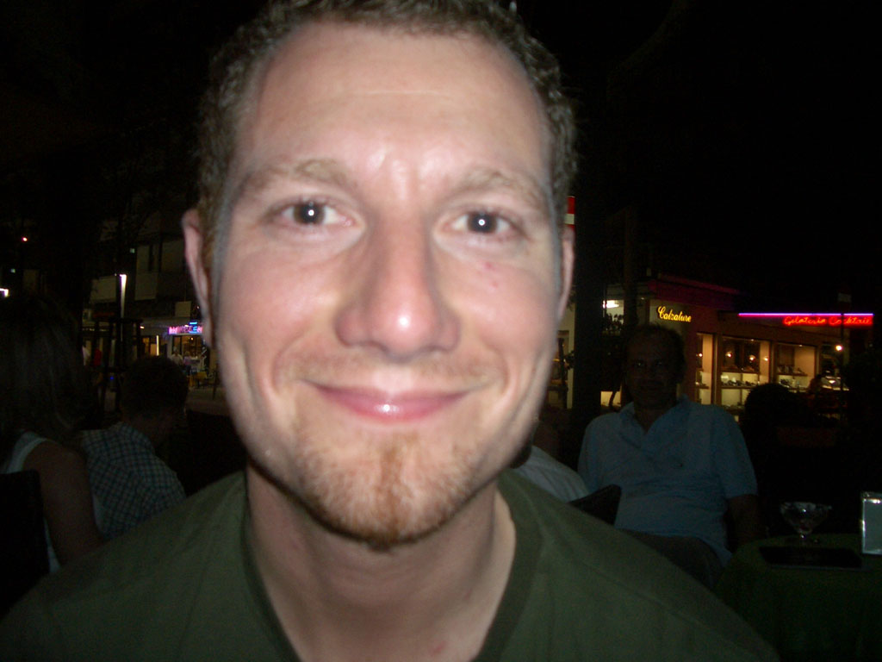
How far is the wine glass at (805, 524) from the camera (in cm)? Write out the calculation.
Edge pixels: (780, 509), (830, 509)
Actual size: about 11.7 cm
Size in pixels = 830 - 780 = 50 px
Focal length: about 890 px
Depth = focal length * actual size / size in pixels = 890 * 11.7 / 50 = 208.3 cm
